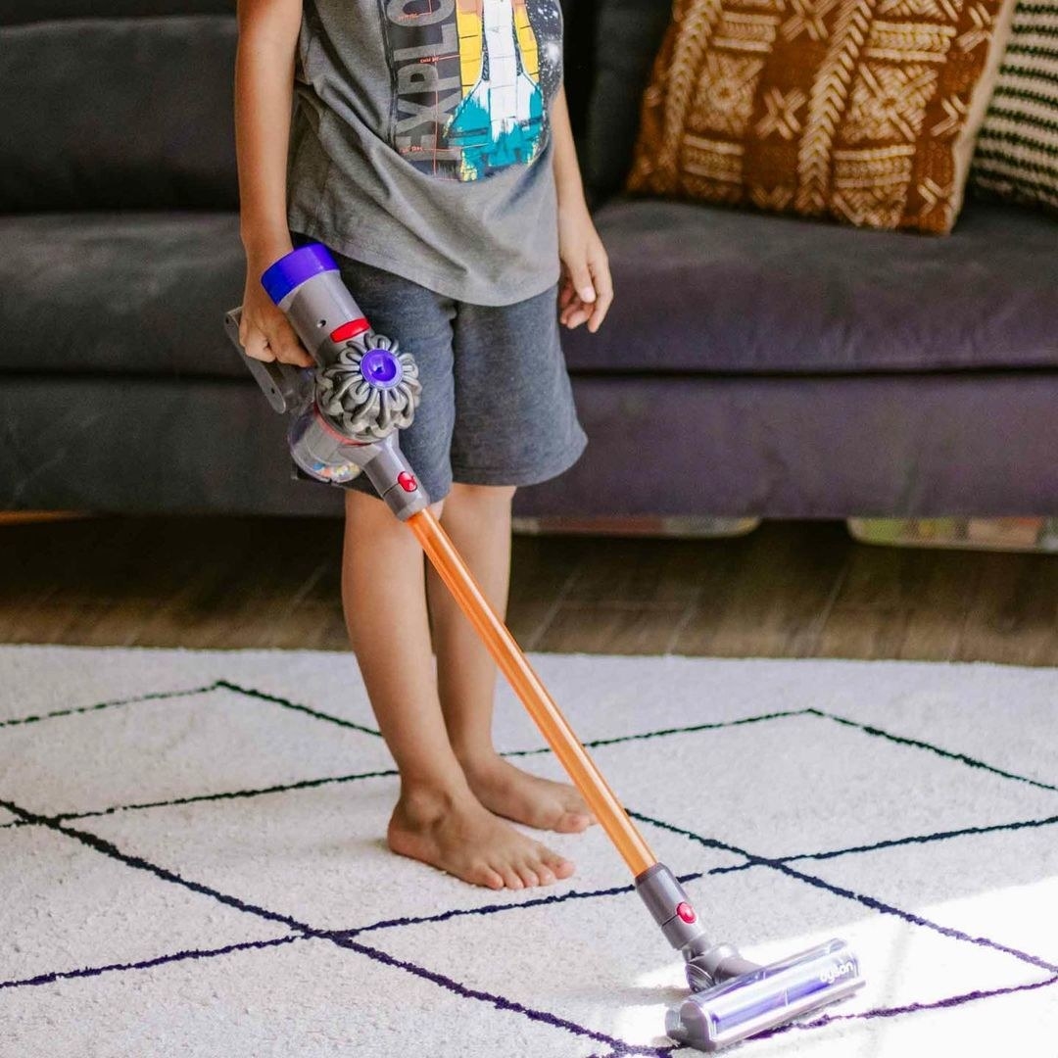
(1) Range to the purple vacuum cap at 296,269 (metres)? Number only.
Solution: 2.04
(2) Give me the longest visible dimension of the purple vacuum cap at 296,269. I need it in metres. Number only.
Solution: 0.06
